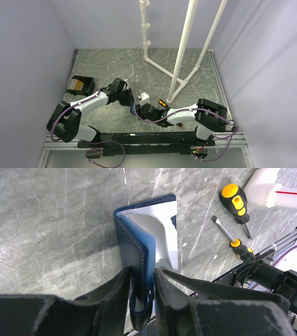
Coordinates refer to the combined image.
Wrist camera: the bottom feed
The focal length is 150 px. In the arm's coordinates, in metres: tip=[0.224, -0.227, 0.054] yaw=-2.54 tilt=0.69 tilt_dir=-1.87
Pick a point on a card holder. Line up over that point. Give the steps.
Card holder: pixel (130, 252)
Spot straight below the gripper: (123, 253)
Offset right in the picture ≈ -0.010 m (measured in the arm's xy plane; from this camera angle, the point appears right of the landing spot)
Offset up in the picture ≈ 0.021 m
Picture right, in the arm's axes = (cos(yaw), sin(yaw)) = (cos(-2.54), sin(-2.54)) = (-0.824, -0.566)
Picture up, in the arm's axes = (-sin(yaw), cos(yaw)) = (0.566, -0.824)
Move = offset right × picture right + offset up × picture up = -0.010 × (-0.824, -0.566) + 0.021 × (0.566, -0.824) = (0.020, -0.012) m
New position = tip + move = (0.224, -0.227) + (0.020, -0.012) = (0.244, -0.239) m
Distance to move = √(0.020² + (-0.012)²) = 0.023 m
Already lined up (within 0.02 m)? 0.023 ≥ 0.02, so no
